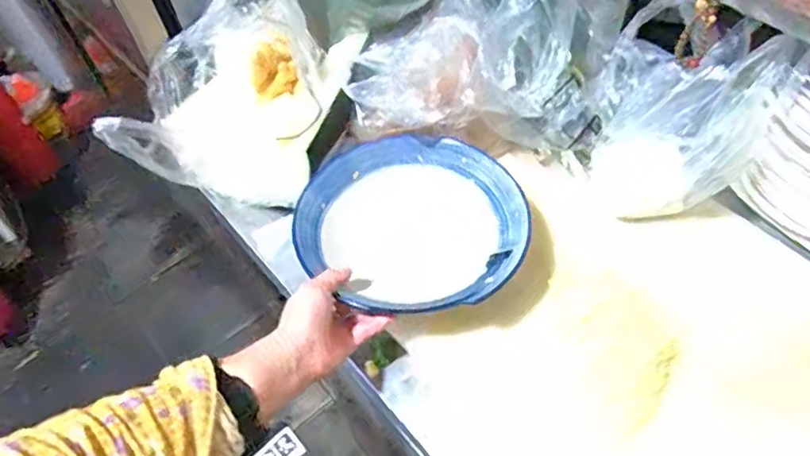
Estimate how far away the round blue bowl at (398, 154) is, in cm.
67.3
